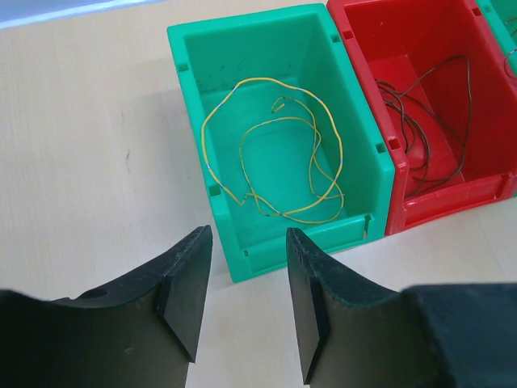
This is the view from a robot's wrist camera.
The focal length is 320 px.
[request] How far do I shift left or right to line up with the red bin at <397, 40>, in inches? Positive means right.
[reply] 5.3
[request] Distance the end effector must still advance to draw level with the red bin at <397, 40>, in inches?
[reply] 8.6
